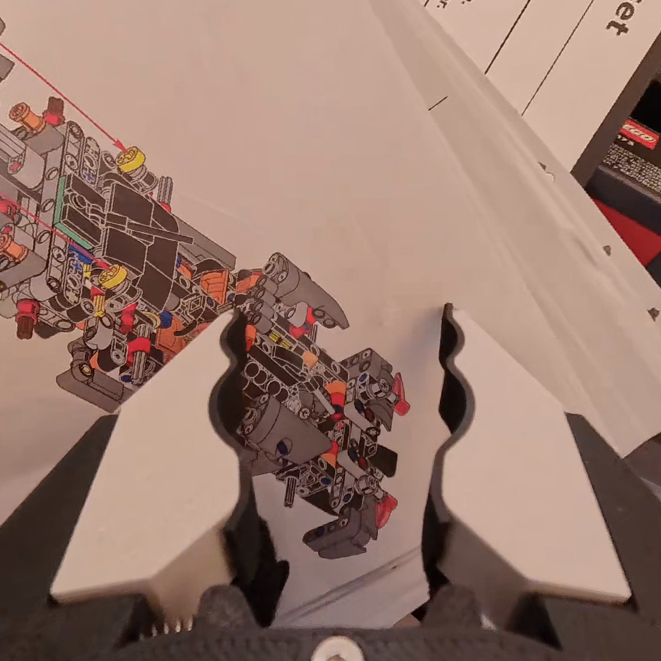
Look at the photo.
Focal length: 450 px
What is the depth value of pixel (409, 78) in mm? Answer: 157
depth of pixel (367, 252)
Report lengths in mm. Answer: 154
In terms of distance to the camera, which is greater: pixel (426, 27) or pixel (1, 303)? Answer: pixel (426, 27)
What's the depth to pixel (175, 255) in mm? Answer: 141
